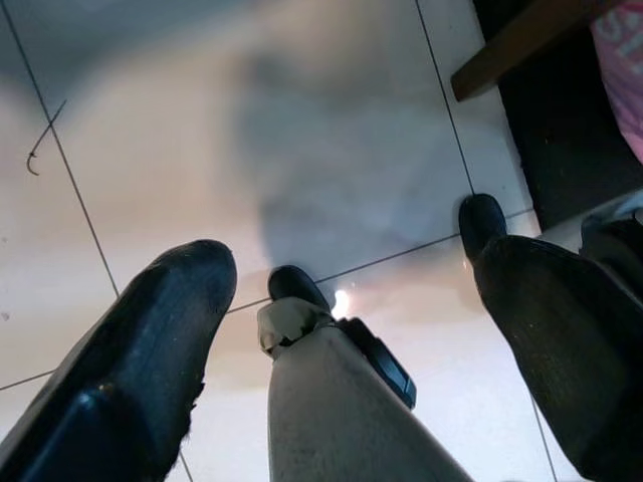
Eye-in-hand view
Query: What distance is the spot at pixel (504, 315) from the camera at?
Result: 3.6in.
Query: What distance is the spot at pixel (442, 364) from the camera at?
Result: 25.6in.
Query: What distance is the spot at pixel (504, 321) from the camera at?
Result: 3.7in.
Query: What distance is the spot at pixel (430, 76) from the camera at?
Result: 24.1in.
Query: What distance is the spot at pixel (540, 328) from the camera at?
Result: 3.1in.
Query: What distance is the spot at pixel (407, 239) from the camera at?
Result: 24.2in.
